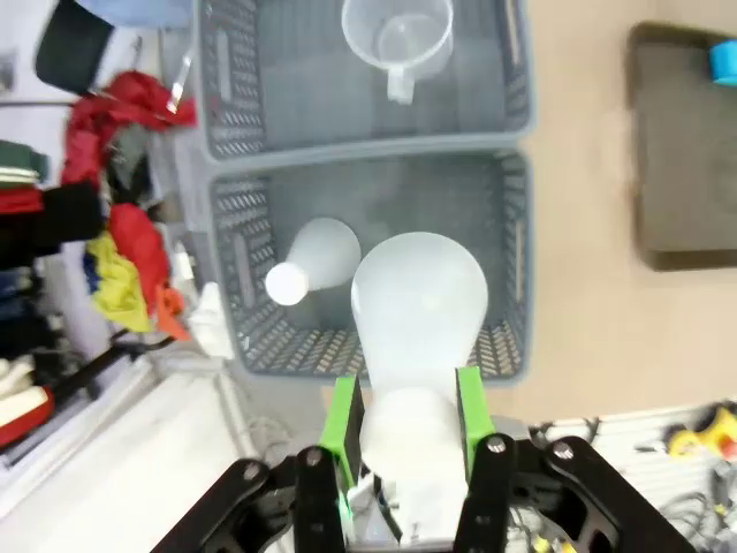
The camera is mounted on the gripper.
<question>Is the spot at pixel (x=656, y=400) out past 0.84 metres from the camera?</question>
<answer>No.</answer>
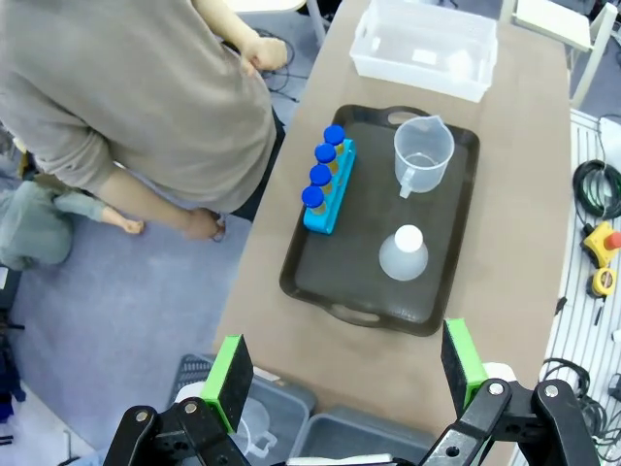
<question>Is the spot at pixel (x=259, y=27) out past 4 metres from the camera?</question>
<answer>No.</answer>
